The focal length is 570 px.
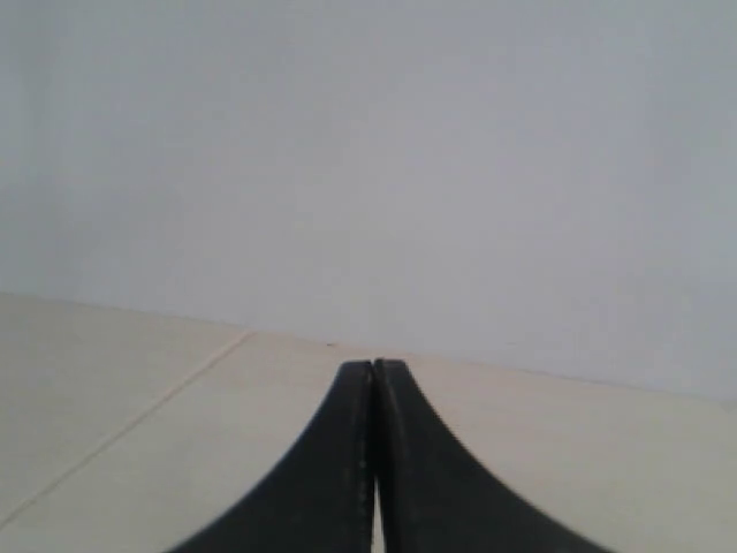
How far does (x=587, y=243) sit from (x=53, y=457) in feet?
1.669

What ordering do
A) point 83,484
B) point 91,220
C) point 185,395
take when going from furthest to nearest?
1. point 91,220
2. point 185,395
3. point 83,484

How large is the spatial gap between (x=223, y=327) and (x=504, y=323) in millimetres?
353

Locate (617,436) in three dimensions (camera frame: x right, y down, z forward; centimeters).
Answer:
(22.5, 16.5, 51.2)

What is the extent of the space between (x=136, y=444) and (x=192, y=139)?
33.1 cm

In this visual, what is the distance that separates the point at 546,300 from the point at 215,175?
1.279 feet

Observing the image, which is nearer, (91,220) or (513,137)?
(513,137)

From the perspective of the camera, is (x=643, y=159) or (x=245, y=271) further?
(x=245, y=271)

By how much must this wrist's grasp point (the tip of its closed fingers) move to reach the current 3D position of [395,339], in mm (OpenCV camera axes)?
(32, 71, 537)

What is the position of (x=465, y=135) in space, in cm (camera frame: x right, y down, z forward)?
(9.7, -11.2, 55.2)

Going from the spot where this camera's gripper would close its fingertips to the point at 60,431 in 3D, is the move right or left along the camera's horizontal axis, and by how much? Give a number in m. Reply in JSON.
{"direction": "left", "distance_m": 0.269}

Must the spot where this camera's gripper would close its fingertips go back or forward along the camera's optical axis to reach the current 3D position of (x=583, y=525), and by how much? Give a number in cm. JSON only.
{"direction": "forward", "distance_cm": 28.1}

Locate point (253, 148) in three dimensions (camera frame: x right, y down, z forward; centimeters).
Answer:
(-12.4, -11.4, 62.6)

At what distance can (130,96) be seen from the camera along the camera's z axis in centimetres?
65.0

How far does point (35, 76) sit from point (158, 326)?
33.3cm

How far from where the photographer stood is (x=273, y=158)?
62.4 cm

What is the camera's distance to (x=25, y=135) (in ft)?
2.337

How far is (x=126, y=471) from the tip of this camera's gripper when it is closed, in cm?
40.6

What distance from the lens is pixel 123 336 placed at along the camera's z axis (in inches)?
27.37

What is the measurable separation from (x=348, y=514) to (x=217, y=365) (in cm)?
59.2

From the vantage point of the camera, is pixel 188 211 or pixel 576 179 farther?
pixel 188 211

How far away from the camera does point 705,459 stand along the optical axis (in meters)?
0.482

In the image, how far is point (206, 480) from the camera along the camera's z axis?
17.33 inches

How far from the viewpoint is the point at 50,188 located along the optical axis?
73.1 cm

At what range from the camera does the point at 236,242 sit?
0.677 metres

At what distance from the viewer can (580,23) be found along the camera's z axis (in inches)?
19.19

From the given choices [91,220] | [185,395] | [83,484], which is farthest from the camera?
[91,220]
